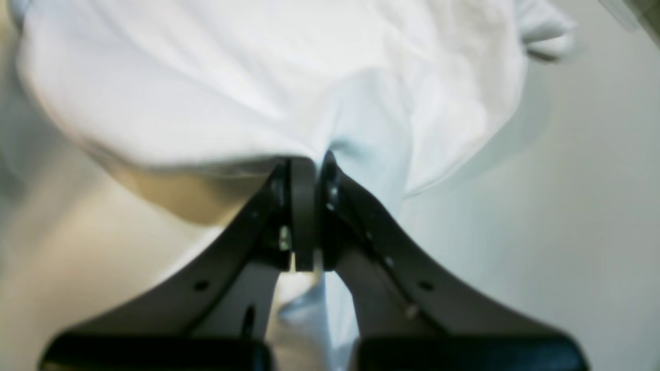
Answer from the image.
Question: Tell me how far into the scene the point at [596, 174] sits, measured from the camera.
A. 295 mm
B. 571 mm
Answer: A. 295 mm

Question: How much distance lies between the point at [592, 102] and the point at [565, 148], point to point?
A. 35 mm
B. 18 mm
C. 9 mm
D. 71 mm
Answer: D. 71 mm

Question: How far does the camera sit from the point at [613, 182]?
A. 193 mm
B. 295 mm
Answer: B. 295 mm

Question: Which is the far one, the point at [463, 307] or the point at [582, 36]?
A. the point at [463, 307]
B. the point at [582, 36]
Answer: B. the point at [582, 36]

